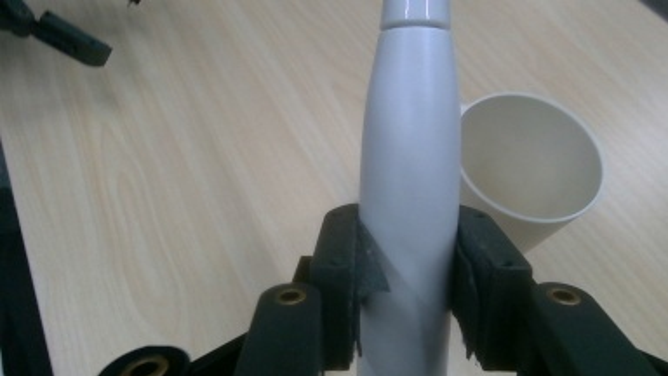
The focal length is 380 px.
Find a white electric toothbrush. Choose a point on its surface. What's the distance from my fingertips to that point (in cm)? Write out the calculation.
Where the fingertips would meet: pixel (397, 237), depth ≈ 11.2 cm
White electric toothbrush: pixel (409, 174), depth ≈ 8.4 cm
Ahead = object depth - fingertip depth = 8.4 - 11.2 = -2.8 cm
Right of the fingertips ≈ 0.0 cm
Down from the fingertips ≈ -1.6 cm
Straight-line distance = √(ahead² + right² + down²) = √((-2.8)² + 0.0² + (-1.6)²) = 3.2 cm
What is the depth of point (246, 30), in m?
0.34
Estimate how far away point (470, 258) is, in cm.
8.5
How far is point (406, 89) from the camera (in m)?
0.08
